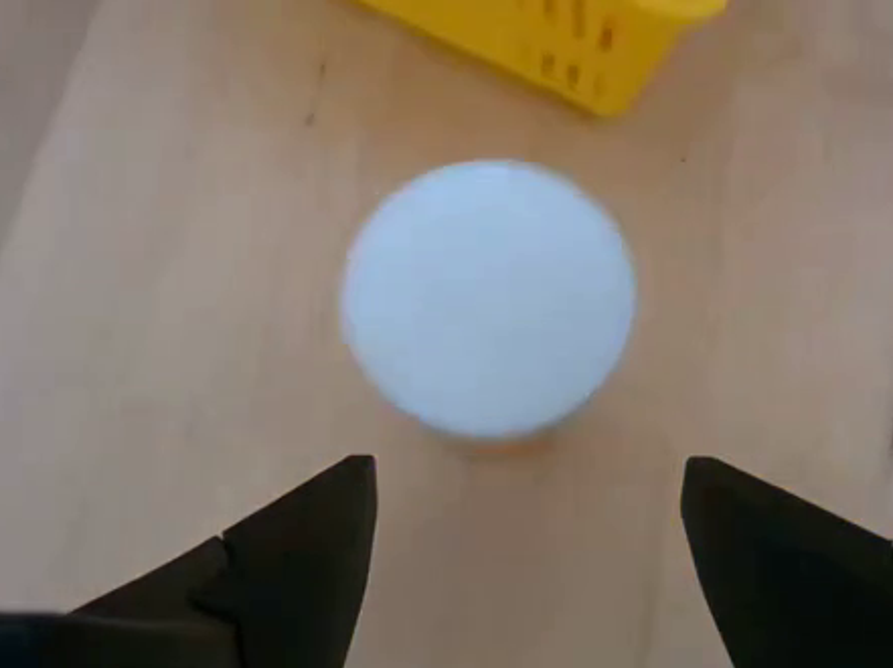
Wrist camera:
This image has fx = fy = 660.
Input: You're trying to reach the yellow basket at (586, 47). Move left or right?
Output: Should be right.
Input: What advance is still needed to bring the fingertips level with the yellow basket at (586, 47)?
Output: Looks like 0.065 metres.
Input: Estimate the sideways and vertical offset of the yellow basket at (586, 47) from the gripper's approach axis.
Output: It's 0.020 metres right and 0.073 metres up.
